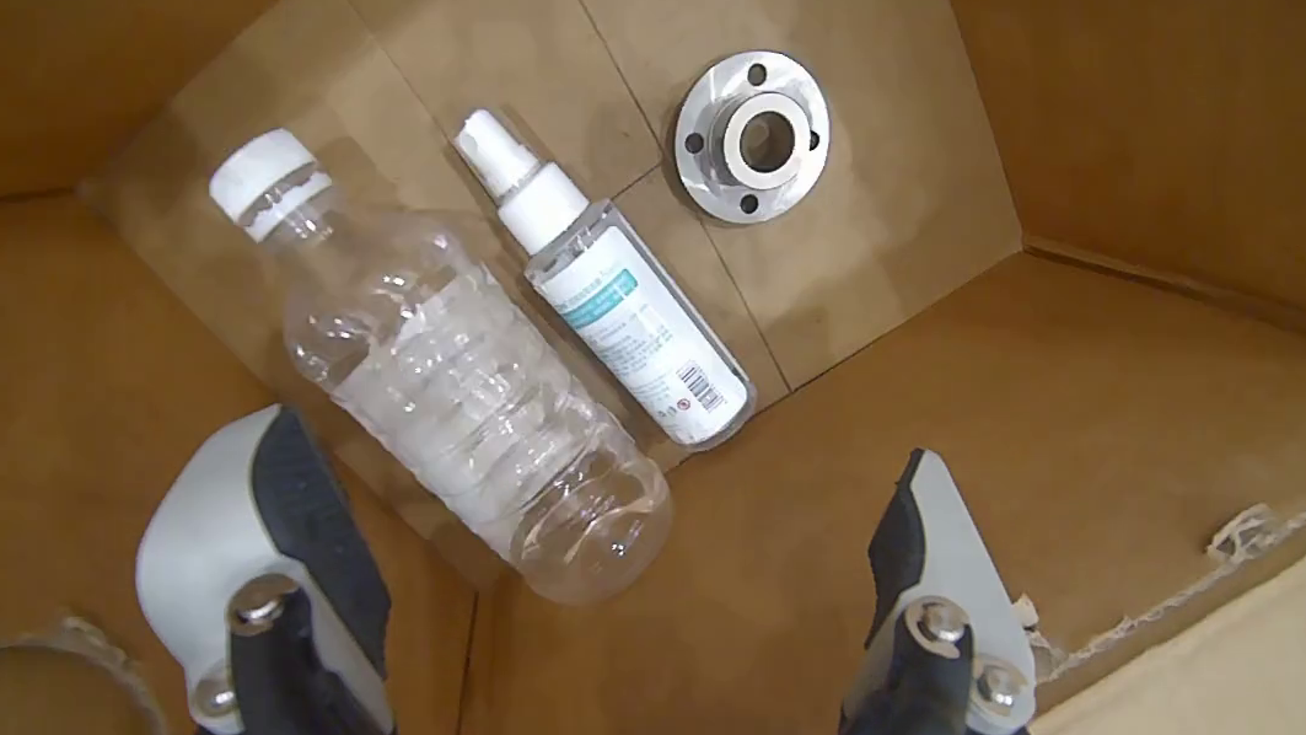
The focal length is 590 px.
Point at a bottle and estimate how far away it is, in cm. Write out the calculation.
Location: (465, 387)
Opposite edges: (256, 138), (616, 591)
Span in pixels = sqrt((616 - 256)^2 + (591 - 138)^2) = 579 px
Physical span ≈ 19.3 cm
Depth = focal length * physical span / span in pixels = 590 * 19.3 / 579 = 19.7 cm
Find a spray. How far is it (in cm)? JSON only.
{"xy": [618, 306], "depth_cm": 20.1}
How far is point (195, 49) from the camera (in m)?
0.181
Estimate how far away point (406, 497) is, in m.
0.266
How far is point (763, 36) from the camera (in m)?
0.209
